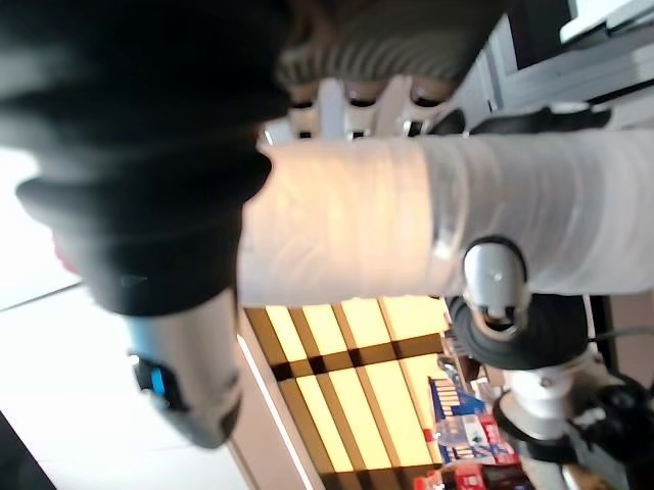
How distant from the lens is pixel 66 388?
1057 millimetres

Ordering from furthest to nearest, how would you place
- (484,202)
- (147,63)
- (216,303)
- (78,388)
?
1. (78,388)
2. (484,202)
3. (216,303)
4. (147,63)

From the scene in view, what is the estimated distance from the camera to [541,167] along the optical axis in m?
0.118

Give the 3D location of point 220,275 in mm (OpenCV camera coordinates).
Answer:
(-19, 3, 67)

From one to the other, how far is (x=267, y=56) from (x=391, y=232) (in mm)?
82

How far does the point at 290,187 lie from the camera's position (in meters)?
0.121

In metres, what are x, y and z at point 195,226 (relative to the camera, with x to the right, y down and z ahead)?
(-0.021, -0.006, 0.056)

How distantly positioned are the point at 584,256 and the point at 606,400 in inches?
4.41

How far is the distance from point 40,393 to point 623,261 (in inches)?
58.40

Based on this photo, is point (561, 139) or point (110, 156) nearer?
point (110, 156)

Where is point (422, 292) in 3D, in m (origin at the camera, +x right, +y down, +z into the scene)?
(0.047, 0.014, 0.140)

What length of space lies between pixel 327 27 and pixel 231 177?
3.5cm

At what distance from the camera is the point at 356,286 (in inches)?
5.36

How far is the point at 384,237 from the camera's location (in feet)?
0.407

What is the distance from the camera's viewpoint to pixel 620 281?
0.434 feet

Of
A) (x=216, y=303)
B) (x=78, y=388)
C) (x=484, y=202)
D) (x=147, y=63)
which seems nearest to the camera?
(x=147, y=63)

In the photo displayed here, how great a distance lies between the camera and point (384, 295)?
141 mm

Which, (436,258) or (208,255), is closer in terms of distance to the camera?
(208,255)

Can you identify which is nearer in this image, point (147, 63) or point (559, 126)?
point (147, 63)

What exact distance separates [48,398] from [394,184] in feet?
4.684

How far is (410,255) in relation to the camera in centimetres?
12.6

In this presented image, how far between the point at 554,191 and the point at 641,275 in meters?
0.056

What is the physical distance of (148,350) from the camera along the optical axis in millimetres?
67
